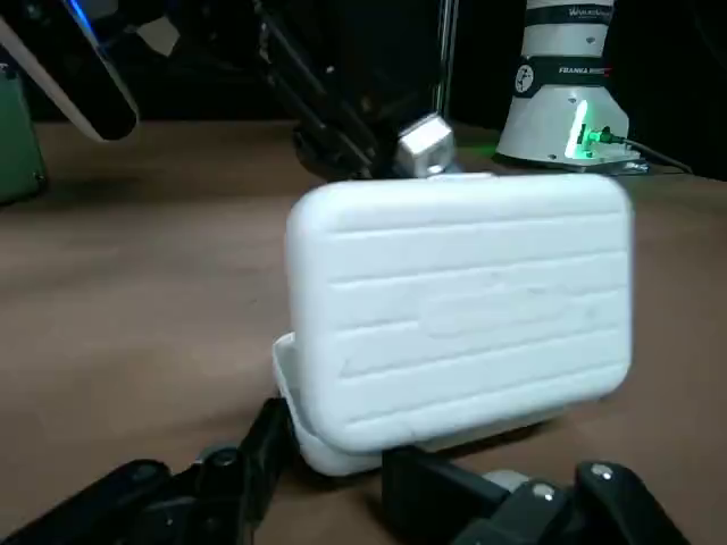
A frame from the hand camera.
(1) Which one is deeper in the image, pixel (687, 470) or pixel (144, 144)?
Solution: Pixel (144, 144)
(2) I need the actual distance from pixel (578, 475) to pixel (144, 144), not the on-screen one. No need to be exact.
Solution: About 32 inches
(3) What is the distance between the camera and pixel (18, 439)? No need to be exact.
Solution: About 6 inches
(4) Which would the camera see as farther away: pixel (578, 475) or pixel (515, 179)?
Solution: Pixel (515, 179)
(5) Which object, pixel (106, 332) or pixel (660, 216), has more distance to the camera?
Solution: Pixel (660, 216)
(6) Pixel (106, 332) and pixel (18, 439): distance? No need to be exact.
Solution: About 3 inches
